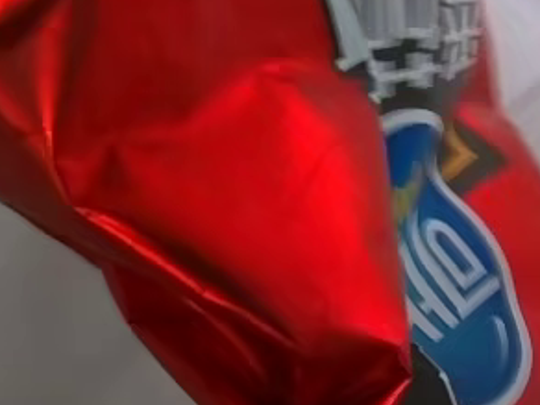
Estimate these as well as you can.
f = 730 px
The actual distance between point (145,148) and point (193,344) is close to 1.7 cm.
From point (359,50) to point (346,24) it is 0.3 cm.
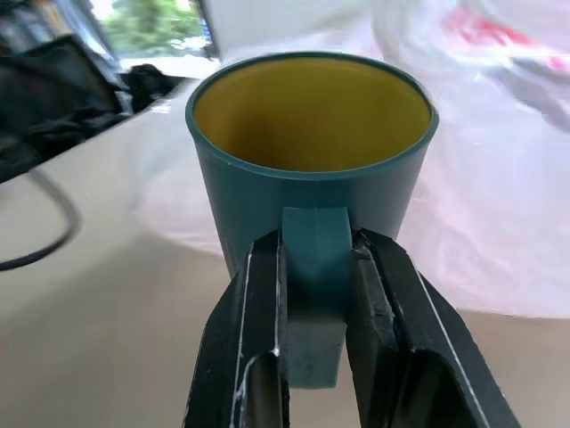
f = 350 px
The actual distance between point (313,62) and point (196,127) is close to 5.1 cm.
From point (429,290) to point (396,407) it is 2.2 cm.
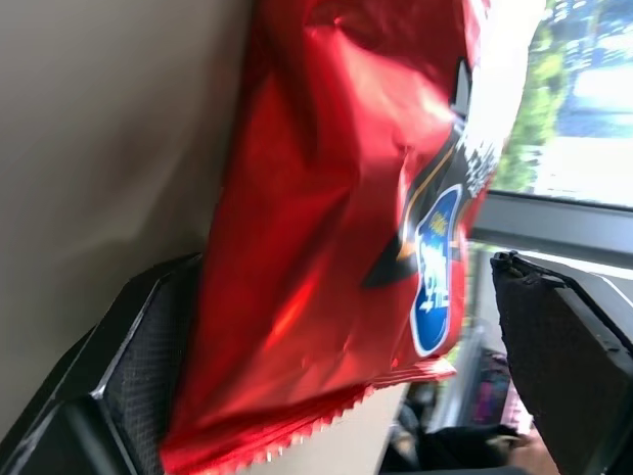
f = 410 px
The actual distance between point (206,85) and point (348,291) is close to 5.3 cm.
From point (160,267) to point (258,257) it is 2.1 cm.
